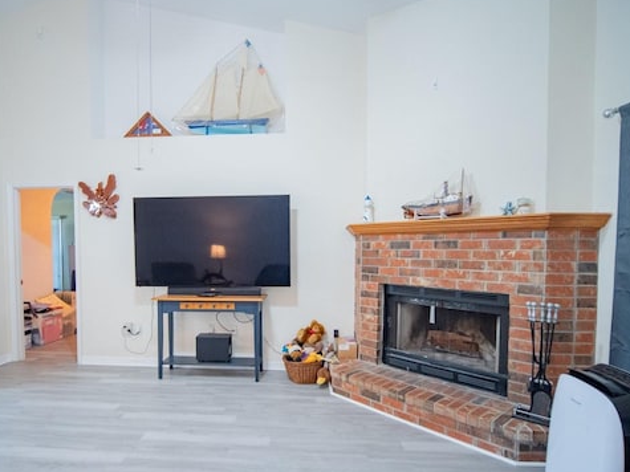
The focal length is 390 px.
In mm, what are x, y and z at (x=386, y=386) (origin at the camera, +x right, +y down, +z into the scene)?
(520, 1129, 2883)

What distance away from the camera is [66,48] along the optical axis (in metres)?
3.94

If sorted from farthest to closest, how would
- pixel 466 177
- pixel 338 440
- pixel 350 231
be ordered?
pixel 350 231
pixel 466 177
pixel 338 440

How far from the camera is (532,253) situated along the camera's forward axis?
2.66m

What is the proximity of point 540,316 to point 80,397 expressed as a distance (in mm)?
3454

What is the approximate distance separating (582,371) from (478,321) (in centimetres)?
119

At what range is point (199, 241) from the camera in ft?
12.0

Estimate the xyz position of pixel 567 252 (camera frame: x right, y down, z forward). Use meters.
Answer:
(1.58, 0.12, 2.64)

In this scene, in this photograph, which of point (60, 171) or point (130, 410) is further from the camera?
point (60, 171)

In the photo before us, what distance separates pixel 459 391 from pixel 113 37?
15.5ft

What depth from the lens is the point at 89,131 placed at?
3.89 m

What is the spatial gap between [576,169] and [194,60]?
360cm

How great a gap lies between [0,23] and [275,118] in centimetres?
303

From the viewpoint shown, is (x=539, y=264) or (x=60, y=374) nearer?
(x=539, y=264)

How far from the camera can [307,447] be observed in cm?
231

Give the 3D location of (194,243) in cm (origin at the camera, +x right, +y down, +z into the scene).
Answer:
(-117, 8, 366)

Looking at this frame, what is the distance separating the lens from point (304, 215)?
3.86 metres

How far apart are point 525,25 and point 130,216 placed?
3.62 m

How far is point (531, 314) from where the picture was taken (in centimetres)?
251

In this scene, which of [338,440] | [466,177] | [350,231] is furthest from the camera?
[350,231]

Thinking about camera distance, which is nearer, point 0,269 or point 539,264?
point 539,264

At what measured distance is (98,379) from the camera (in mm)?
3358

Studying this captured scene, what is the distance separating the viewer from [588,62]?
2.79m
